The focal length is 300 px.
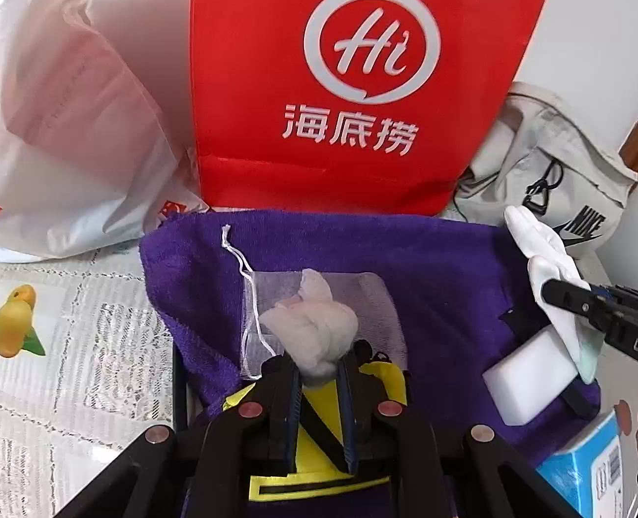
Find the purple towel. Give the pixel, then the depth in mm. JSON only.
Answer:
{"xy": [446, 272], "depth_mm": 252}

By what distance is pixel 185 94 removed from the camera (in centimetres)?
18.7

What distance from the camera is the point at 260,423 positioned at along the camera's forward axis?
2.68 inches

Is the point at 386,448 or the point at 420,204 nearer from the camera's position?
the point at 386,448

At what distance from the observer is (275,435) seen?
0.066 metres

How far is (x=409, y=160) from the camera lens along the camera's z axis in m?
0.223

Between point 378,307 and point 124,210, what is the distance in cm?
19.7

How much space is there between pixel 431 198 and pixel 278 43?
0.604 ft

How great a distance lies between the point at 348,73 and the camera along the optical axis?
16.5 cm

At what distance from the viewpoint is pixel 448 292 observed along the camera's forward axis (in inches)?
9.44

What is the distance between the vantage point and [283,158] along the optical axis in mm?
218

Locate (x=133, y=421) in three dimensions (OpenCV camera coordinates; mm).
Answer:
(-112, 97, 138)

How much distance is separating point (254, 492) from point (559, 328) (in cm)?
22.7

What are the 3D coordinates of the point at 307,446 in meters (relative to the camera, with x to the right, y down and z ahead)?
(-0.006, 0.097, 0.136)

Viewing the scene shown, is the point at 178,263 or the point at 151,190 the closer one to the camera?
the point at 178,263

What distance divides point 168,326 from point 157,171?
12.8cm

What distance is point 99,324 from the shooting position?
0.552ft

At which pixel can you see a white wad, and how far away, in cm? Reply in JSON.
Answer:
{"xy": [310, 326], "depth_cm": 11.1}

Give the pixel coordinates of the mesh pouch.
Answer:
(362, 297)

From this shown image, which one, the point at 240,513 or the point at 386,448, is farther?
the point at 386,448
